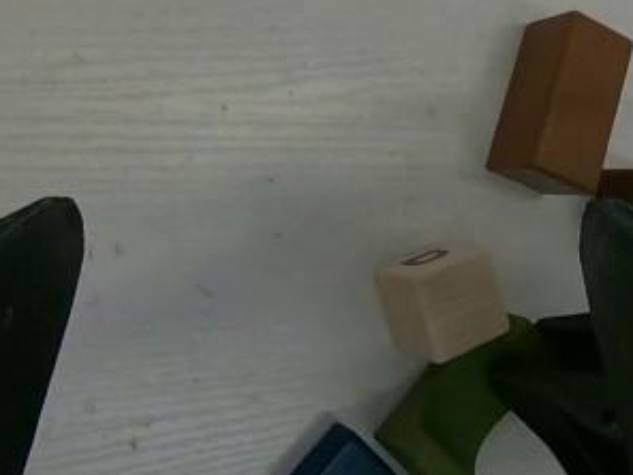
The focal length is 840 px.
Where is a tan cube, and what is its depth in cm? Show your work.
Pixel: (437, 294)
Edge pixels: (388, 320), (498, 283)
Apparent span = √((498 - 388)² + (320 - 283)²) = 116 px
Physical span ≈ 3.9 cm
Depth = focal length · physical span / apparent span = 840 · 3.9 / 116 = 28.2 cm
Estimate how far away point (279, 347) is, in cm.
27.4
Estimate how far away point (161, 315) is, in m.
0.259
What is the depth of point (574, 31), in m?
0.300
